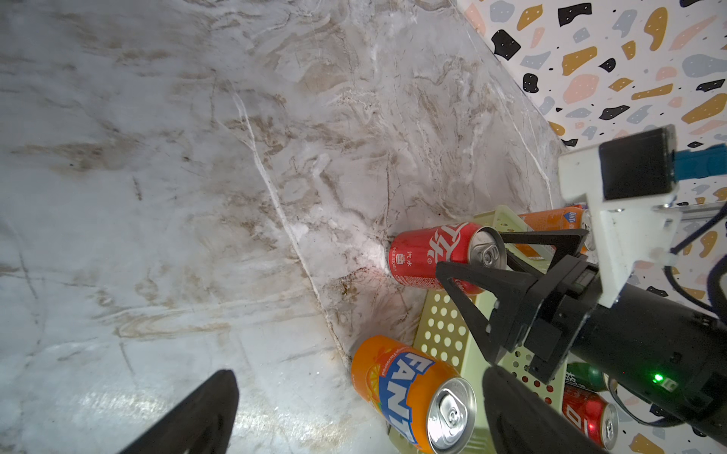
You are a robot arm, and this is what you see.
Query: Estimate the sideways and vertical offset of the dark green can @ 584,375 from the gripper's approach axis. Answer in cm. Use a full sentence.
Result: To line the gripper up with the dark green can @ 584,375 in its own frame, it should move 30.9 centimetres to the right and 22.9 centimetres down.
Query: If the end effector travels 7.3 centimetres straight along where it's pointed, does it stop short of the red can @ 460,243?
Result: Yes.
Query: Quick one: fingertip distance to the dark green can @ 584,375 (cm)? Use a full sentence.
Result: The dark green can @ 584,375 lies roughly 42.0 centimetres from the fingertips.
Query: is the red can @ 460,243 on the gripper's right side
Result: Yes.
